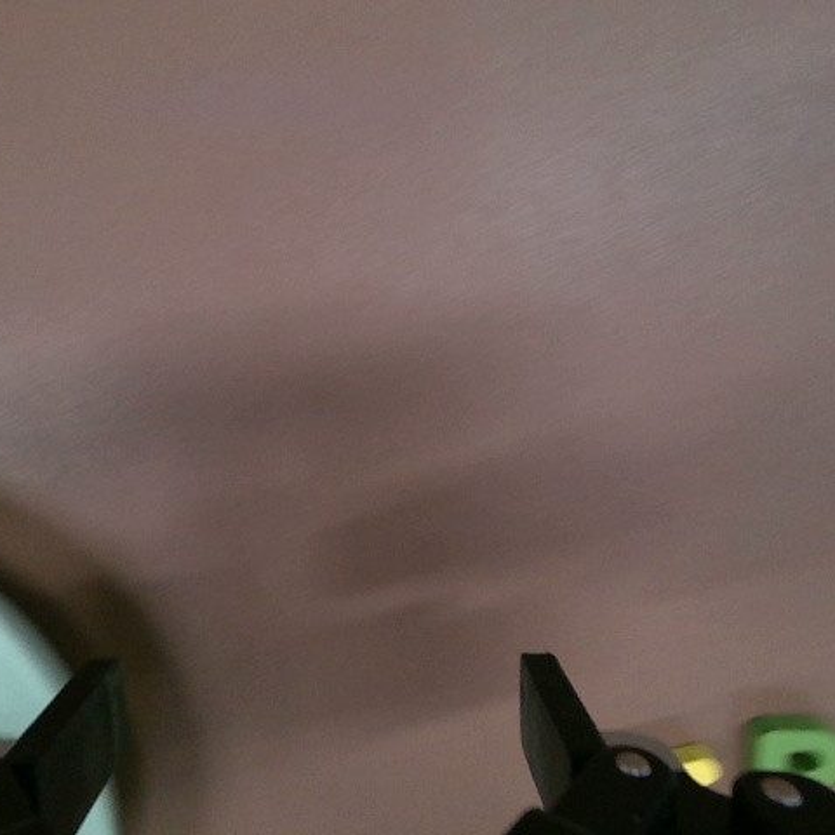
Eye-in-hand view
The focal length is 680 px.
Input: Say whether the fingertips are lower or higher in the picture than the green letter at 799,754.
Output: higher
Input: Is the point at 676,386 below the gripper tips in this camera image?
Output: no
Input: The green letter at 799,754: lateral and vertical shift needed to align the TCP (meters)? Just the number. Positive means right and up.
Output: 0.140, -0.043
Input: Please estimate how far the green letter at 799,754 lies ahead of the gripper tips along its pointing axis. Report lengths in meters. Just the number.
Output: 0.029
